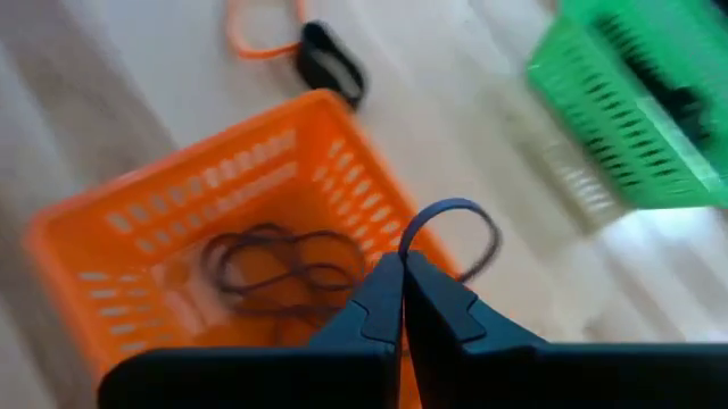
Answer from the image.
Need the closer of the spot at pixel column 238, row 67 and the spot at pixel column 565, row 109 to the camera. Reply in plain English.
Pretty sure it's the spot at pixel column 238, row 67.
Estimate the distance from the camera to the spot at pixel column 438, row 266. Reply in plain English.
Around 144mm.
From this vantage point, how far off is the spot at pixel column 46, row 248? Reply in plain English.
The spot at pixel column 46, row 248 sits about 108mm away.
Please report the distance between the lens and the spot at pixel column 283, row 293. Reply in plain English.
About 173mm.
